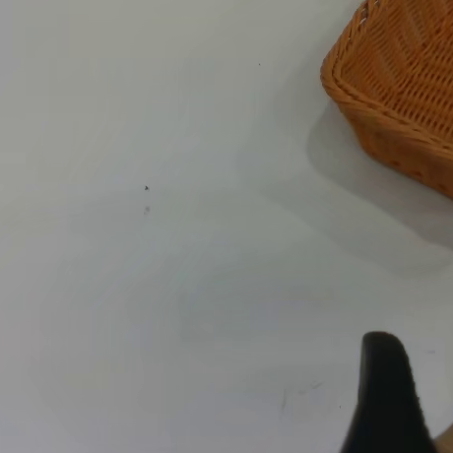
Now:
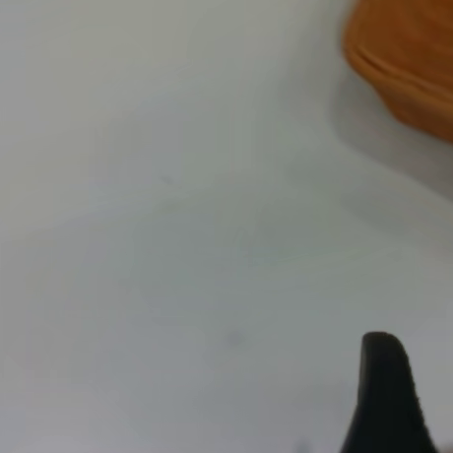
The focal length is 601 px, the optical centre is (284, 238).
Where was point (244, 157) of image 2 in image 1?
[235, 175]
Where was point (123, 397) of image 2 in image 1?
[95, 379]
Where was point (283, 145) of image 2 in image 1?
[272, 168]
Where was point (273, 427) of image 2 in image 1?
[236, 419]
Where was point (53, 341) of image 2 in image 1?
[35, 322]
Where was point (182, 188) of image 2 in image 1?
[175, 197]
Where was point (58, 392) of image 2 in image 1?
[33, 370]
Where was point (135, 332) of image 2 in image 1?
[114, 321]
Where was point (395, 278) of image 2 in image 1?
[364, 292]
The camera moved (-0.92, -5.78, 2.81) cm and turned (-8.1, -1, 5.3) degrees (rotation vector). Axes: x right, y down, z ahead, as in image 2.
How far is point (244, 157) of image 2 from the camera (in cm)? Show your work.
Same point in image 1: (235, 175)
Lens distortion: small
With the camera's turn undone = (235, 175) rotated by (8.1, 1, -5.3) degrees = (235, 92)
Disparity in y = 92 - 157 = -65 px
Pixels from centre = 92 - 238 = -146 px
Depth = (focal length × move down - pixels from centre × move ahead) / disparity = (601 × (-5.78) - (-146) × 2.81) / (-65) = (-3473.78 - (-410.26)) / (-65) = -3063.52 / (-65) = 47.1 cm
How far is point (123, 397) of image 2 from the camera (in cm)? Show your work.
Same point in image 1: (95, 379)
Lens distortion: small
With the camera's turn undone = (95, 379) rotated by (8.1, 1, -5.3) degrees = (120, 307)
Disparity in y = 307 - 397 = -90 px
Pixels from centre = 307 - 238 = 69 px
Depth = (focal length × move down - pixels from centre × move ahead) / disparity = (601 × (-5.78) - 69 × 2.81) / (-90) = (-3473.78 - 193.89) / (-90) = -3667.67 / (-90) = 40.8 cm
